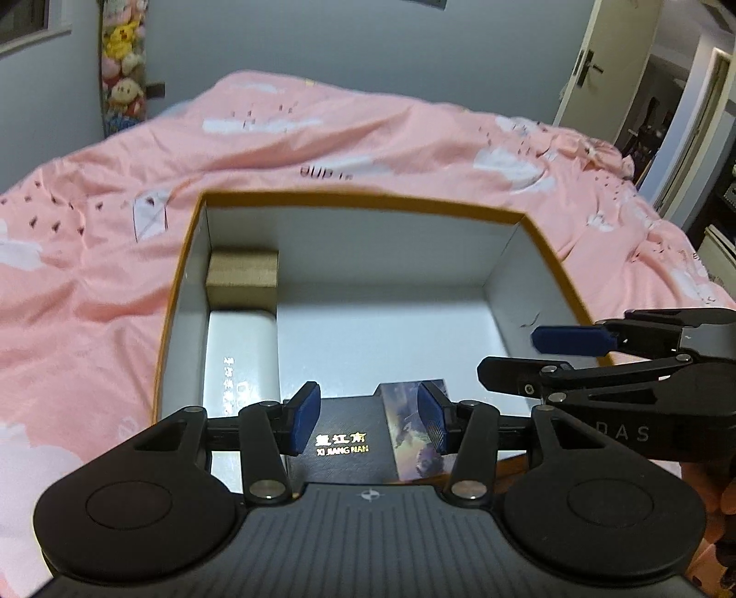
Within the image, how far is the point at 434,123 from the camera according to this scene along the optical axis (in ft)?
1.871

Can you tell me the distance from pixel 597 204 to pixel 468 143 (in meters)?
0.410

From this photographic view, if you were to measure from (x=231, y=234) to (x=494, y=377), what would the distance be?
23.0cm

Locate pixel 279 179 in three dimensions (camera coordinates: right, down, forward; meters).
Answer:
(-0.121, -0.171, 0.430)

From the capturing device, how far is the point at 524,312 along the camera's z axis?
32.0cm

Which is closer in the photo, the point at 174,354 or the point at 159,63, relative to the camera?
the point at 174,354

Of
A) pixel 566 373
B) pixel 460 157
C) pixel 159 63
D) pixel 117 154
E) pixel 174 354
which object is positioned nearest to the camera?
pixel 566 373

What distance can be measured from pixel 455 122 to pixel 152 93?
5.863 ft

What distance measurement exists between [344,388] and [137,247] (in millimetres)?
252

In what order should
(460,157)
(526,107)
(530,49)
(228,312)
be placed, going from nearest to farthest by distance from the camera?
(228,312)
(460,157)
(530,49)
(526,107)

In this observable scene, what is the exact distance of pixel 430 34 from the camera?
1.383m

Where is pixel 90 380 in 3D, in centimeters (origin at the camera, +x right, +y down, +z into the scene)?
(-18.4, 4.9, 16.7)

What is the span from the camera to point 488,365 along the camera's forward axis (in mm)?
174

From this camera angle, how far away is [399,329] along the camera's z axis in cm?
33.6

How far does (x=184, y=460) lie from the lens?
0.210 ft

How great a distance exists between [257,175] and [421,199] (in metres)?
0.255

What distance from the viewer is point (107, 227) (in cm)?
30.9

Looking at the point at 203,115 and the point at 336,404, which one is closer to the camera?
the point at 336,404

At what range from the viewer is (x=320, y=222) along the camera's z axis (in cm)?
28.1

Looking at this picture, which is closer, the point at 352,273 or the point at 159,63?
the point at 352,273

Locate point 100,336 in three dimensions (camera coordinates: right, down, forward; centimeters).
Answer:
(-20.2, 2.2, 19.9)

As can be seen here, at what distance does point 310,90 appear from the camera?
0.839 meters

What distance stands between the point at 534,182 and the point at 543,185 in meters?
0.033
